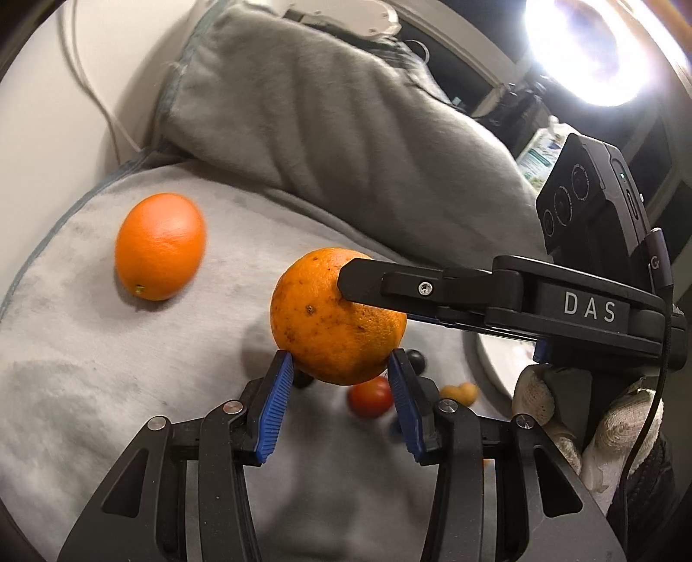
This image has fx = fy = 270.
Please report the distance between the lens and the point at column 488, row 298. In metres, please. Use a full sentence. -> The point at column 488, row 298 has a depth from the camera of 0.068 metres.
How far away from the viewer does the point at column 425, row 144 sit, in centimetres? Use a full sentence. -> The point at column 425, row 144 lies at roughly 24.6 centimetres from the camera.
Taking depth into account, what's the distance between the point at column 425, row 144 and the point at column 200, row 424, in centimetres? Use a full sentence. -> The distance of the point at column 425, row 144 from the point at column 200, row 424 is about 29.9 centimetres.
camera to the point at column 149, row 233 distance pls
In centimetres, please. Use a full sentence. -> The camera sees the point at column 149, row 233 at a depth of 13.4 centimetres.
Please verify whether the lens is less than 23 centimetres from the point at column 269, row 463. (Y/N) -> Y
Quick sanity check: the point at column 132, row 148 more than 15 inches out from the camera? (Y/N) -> N
